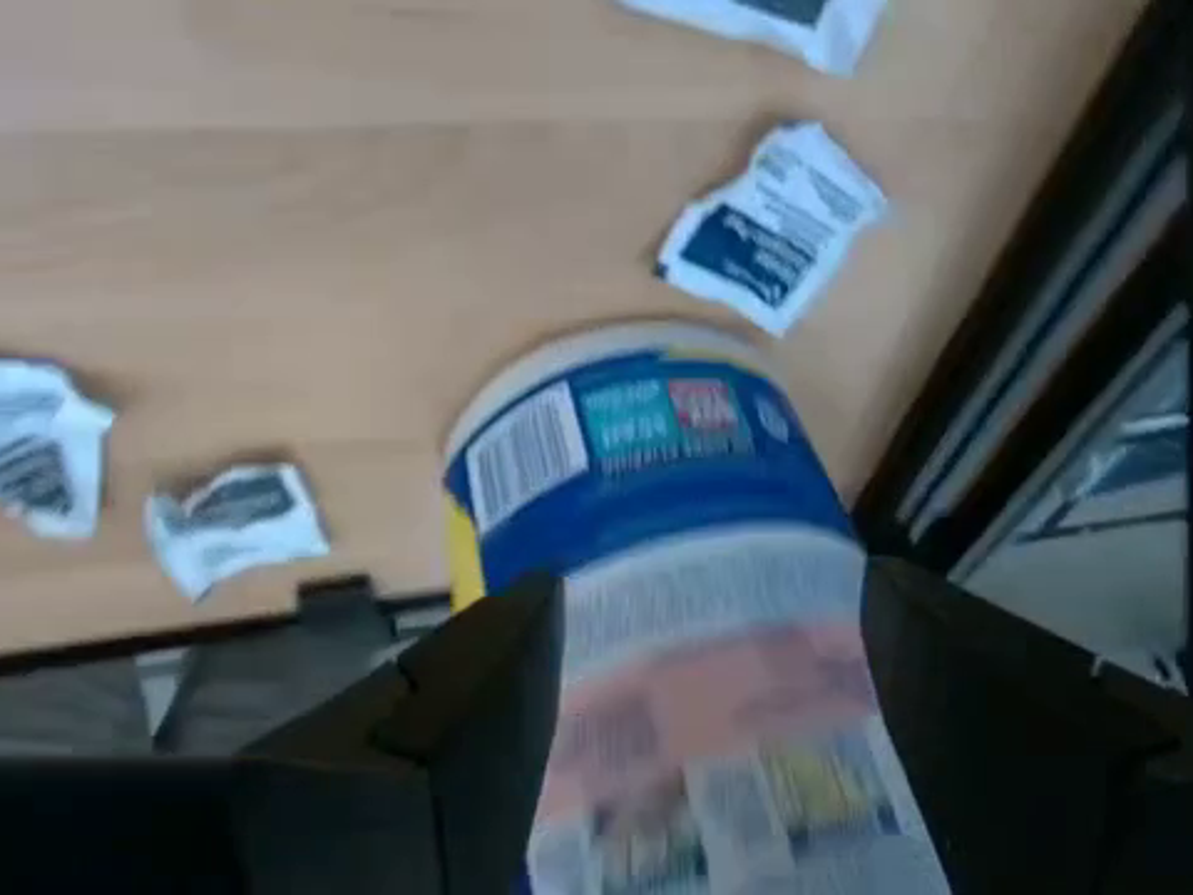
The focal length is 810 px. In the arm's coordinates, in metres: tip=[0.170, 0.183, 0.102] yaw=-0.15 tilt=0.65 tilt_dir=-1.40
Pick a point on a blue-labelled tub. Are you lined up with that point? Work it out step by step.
Blue-labelled tub: pixel (630, 461)
Going straight down, the gripper lands at: (568, 140)
Offset right in the image ≈ 0.001 m
Offset up in the image ≈ -0.047 m
Image right, in the arm's axes = (cos(yaw), sin(yaw)) = (cos(-0.15), sin(-0.15)) = (0.989, -0.149)
Image up, in the arm's axes = (-sin(yaw), cos(yaw)) = (0.149, 0.989)
Move = offset right * image right + offset up * image up = 0.001 * (0.989, -0.149) + (-0.047) * (0.149, 0.989) = (-0.006, -0.047) m
New position = tip + move = (0.170, 0.183) + (-0.006, -0.047) = (0.164, 0.136) m
Length of the move = sqrt((-0.006)^2 + (-0.047)^2) = 0.047 m
Lined up (within 0.02 m)? 0.047 >= 0.02, so no
